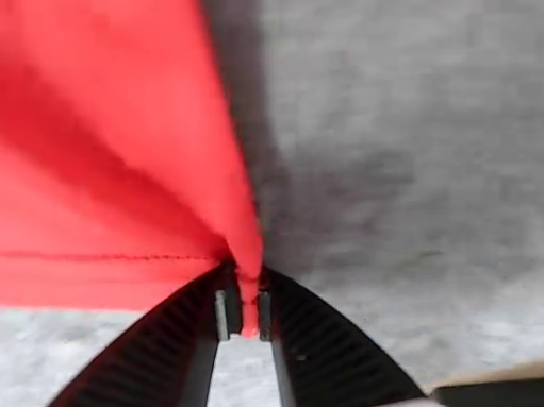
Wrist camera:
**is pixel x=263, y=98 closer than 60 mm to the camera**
no

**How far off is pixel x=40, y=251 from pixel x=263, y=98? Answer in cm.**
Estimated: 7.5 cm.

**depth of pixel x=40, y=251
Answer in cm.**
13.3 cm.

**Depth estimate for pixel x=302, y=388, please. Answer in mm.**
Roughly 86 mm from the viewpoint.

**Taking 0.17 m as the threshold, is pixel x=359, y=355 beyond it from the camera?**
no

